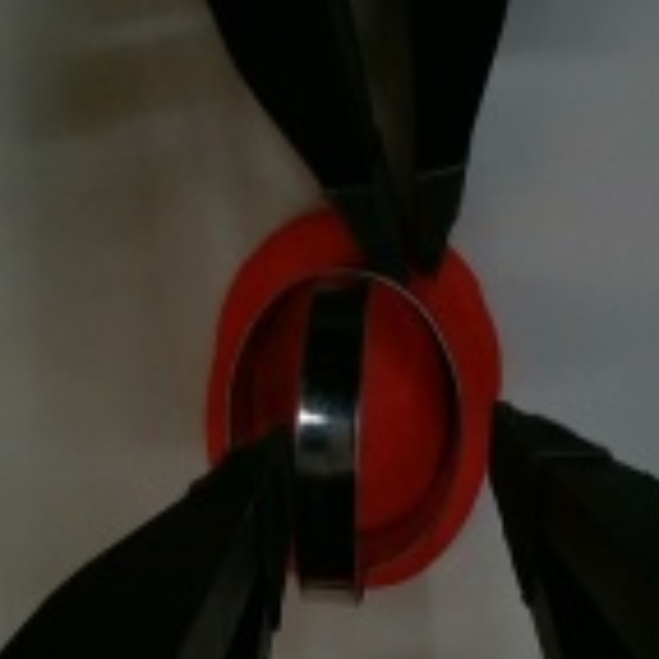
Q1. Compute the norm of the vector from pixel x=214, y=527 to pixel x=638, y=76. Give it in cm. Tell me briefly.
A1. About 14.1 cm.

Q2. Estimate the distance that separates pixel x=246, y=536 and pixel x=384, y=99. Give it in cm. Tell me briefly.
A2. approx 10.7 cm

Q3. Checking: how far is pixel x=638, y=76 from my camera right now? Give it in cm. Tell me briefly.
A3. 18.0 cm from the camera.

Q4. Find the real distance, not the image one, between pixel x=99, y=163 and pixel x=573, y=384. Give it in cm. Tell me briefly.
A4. Somewhere around 13.0 cm.

